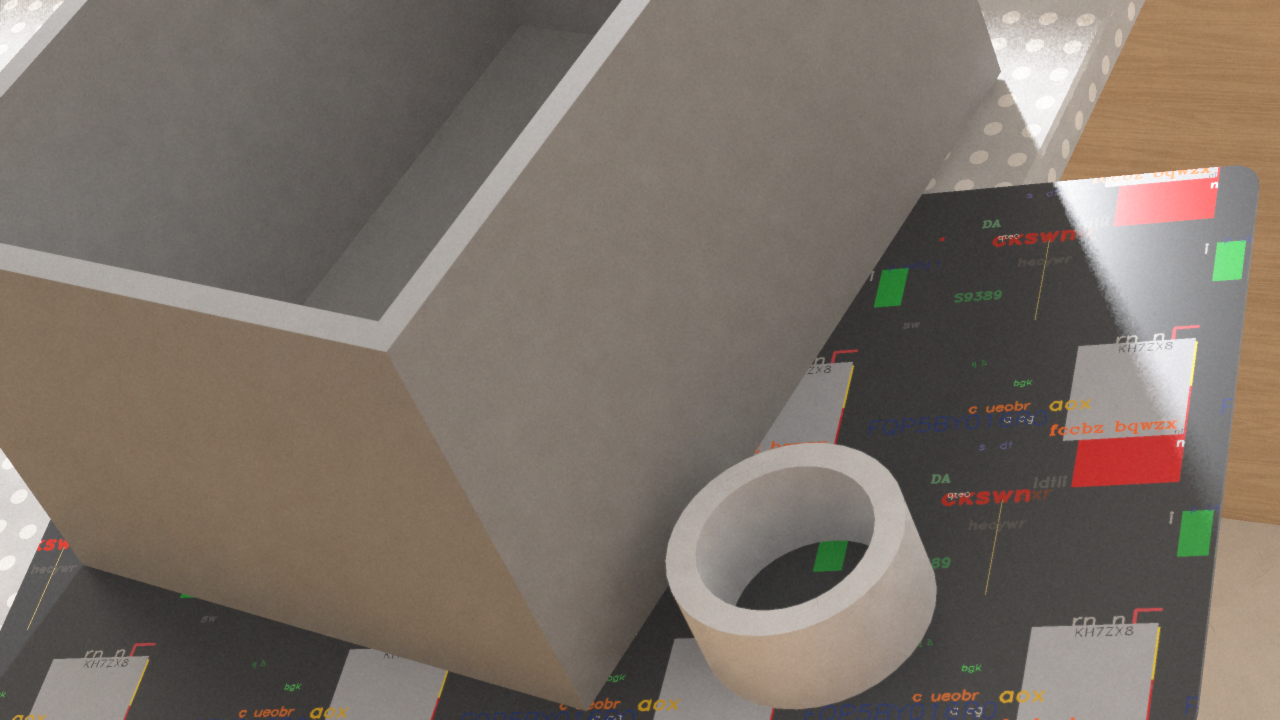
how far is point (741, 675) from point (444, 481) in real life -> around 0.15 m
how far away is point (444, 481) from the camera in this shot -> around 1.14 m
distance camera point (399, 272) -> around 1.47 m
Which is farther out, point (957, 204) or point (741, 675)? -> point (957, 204)
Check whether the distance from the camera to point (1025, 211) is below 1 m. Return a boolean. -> false
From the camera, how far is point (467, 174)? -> around 1.51 m
